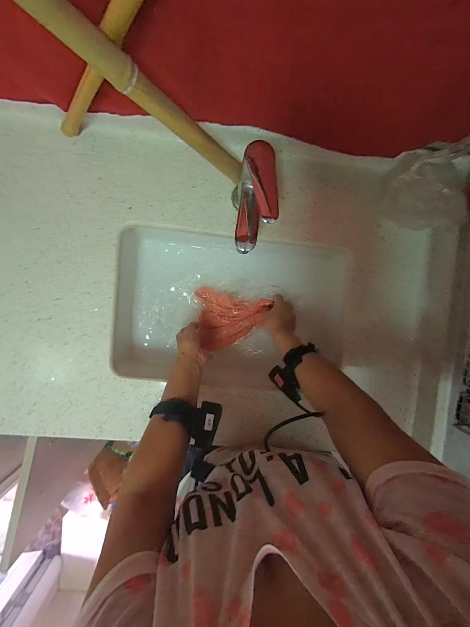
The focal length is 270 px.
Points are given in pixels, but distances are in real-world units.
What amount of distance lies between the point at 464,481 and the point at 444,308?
1.222 feet

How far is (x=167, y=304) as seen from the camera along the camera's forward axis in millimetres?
653

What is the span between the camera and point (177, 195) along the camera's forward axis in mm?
501

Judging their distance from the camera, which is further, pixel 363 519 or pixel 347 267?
pixel 347 267

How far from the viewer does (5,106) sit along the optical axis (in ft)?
1.529

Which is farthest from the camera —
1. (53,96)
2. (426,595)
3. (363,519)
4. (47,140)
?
(47,140)

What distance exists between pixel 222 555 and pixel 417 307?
0.537m

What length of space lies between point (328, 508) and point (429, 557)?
0.085 metres

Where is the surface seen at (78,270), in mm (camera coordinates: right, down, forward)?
(-293, -81, 497)

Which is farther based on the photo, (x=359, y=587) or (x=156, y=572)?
(x=156, y=572)

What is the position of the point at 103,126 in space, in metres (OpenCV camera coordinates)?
(-0.241, -0.344, 0.487)

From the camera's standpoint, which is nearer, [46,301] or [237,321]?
[46,301]

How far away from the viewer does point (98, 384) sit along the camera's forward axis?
1.681 feet

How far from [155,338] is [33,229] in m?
0.322

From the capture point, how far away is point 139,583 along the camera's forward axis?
9.23 inches

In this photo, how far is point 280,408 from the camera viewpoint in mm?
539

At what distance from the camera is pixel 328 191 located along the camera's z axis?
519 mm

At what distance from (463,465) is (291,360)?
0.350m

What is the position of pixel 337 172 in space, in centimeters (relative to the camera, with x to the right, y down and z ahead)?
(19.9, -27.5, 51.6)

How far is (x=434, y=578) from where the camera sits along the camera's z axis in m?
0.179

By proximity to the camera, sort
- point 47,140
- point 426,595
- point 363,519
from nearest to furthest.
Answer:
point 426,595
point 363,519
point 47,140

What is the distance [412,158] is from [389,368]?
1.338 feet

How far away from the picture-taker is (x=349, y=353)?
21.67 inches
